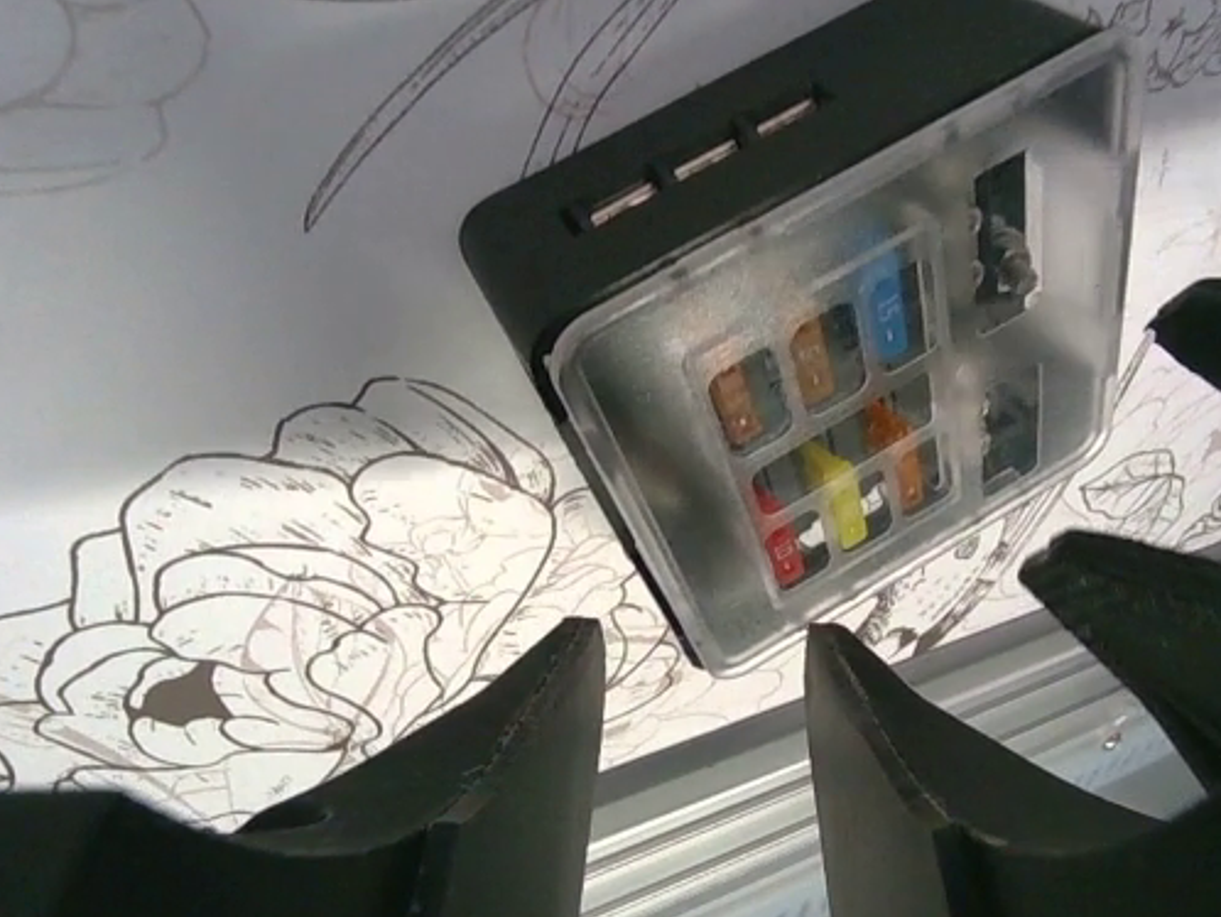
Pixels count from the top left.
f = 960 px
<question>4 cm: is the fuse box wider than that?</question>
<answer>yes</answer>
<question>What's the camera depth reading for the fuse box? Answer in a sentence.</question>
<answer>The fuse box sits about 12.5 cm away.</answer>
